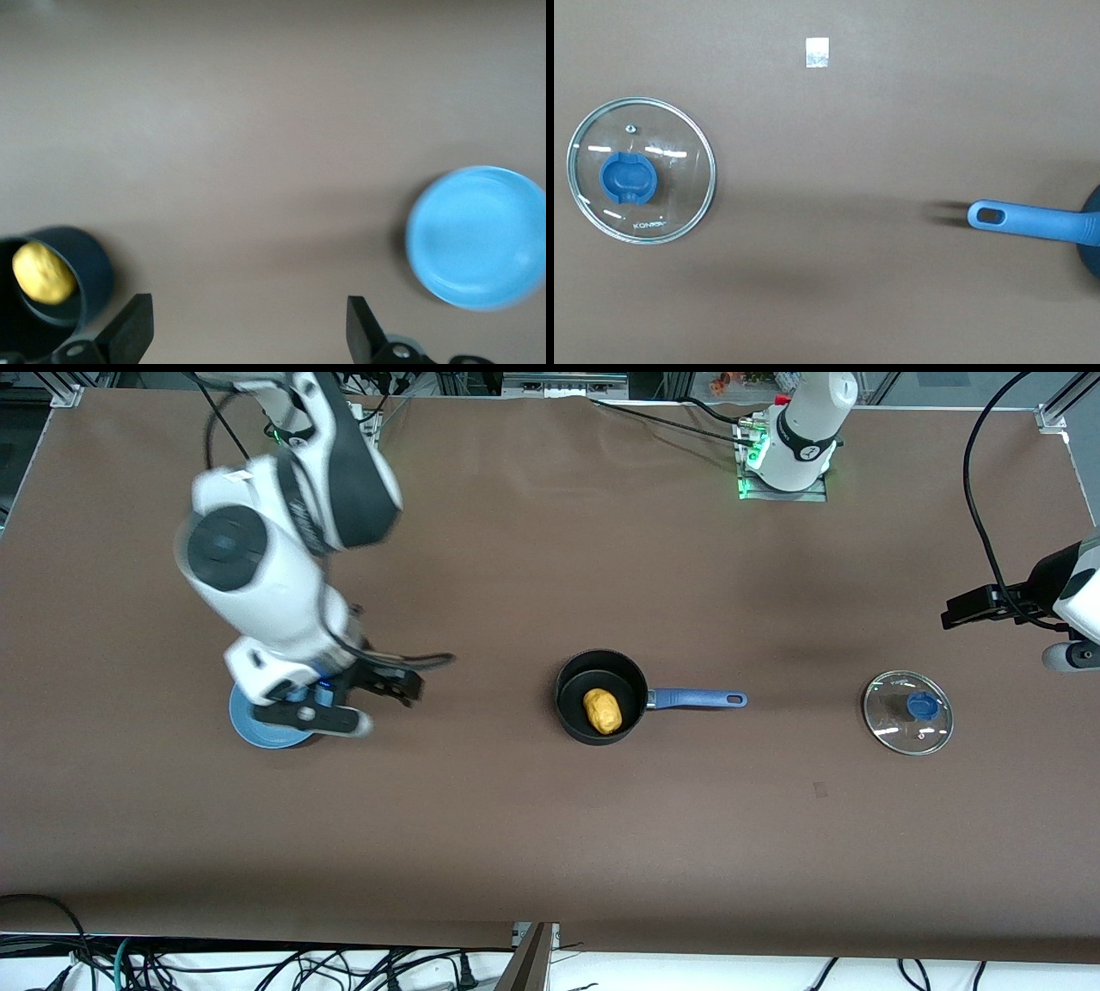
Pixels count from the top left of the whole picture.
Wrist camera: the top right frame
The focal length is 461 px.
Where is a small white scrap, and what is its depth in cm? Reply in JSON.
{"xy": [820, 52], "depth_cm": 50.3}
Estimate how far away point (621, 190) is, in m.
0.491
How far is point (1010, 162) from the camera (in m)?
0.530
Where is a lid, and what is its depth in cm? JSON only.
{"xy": [640, 169], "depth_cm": 49.1}
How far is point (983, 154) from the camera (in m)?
0.529
